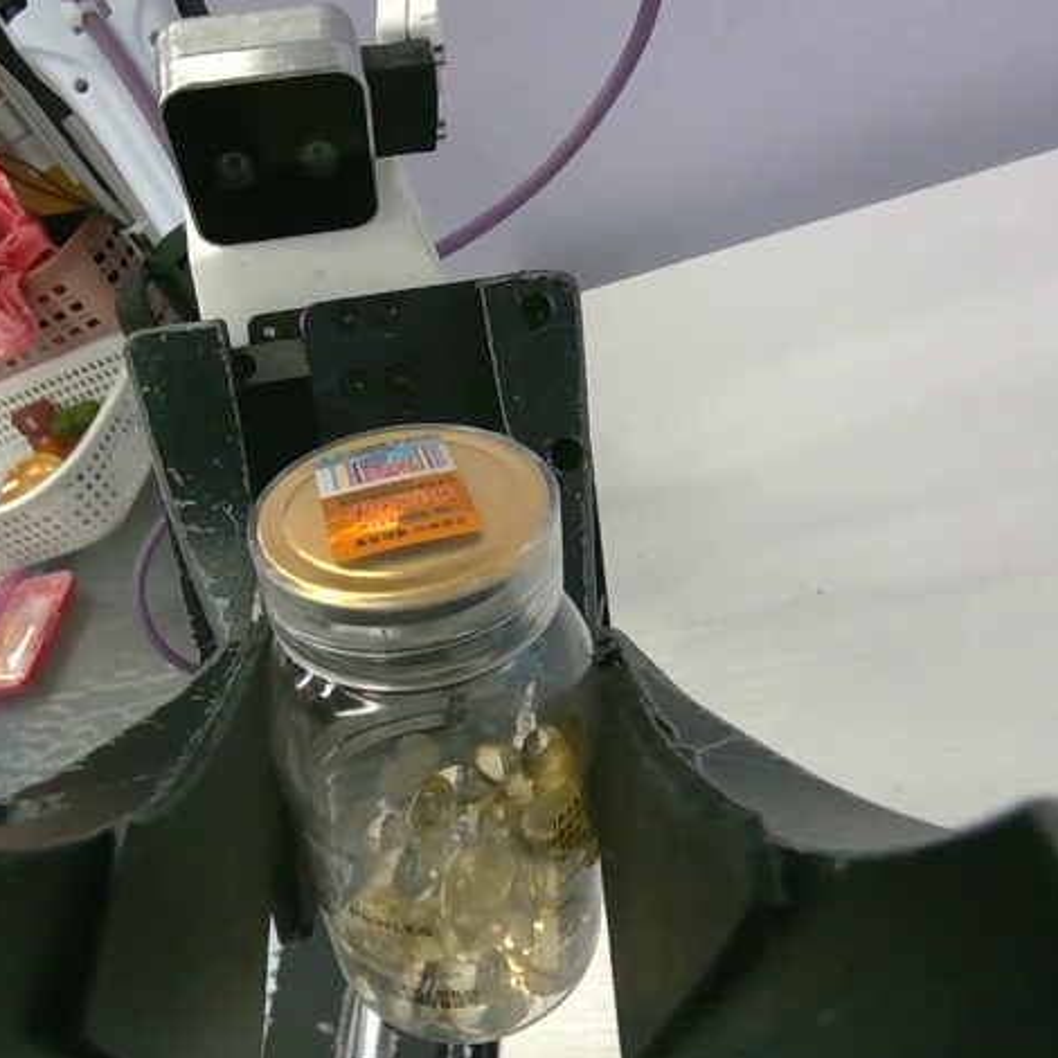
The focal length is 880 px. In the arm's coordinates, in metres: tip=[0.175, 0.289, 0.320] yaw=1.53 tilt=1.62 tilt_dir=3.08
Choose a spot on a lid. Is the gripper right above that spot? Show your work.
Lid: pixel (404, 541)
Spot straight below the gripper: (730, 1044)
Error right in the image ≈ 0.013 m (as if seen from straight overhead; perspective puts the point's pixel left of the landing spot)
Error up in the image ≈ -0.017 m (as if seen from straight overhead; perspective puts the point's pixel above the landing spot)
Image right, in the arm's axes = (cos(yaw), sin(yaw)) = (cos(1.53), sin(1.53)) = (0.041, 0.999)
Image up, in the arm's axes = (-sin(yaw), cos(yaw)) = (-0.999, 0.041)
Move = error right × image right + error up × image up = 0.013 × (0.041, 0.999) + (-0.017) × (-0.999, 0.041) = (0.018, 0.012) m
New position = tip + move = (0.175, 0.289) + (0.018, 0.012) = (0.193, 0.301) m
Distance to move = √(0.018² + 0.012²) = 0.022 m
Lined up (within 0.02 m)? 0.022 ≥ 0.02, so no
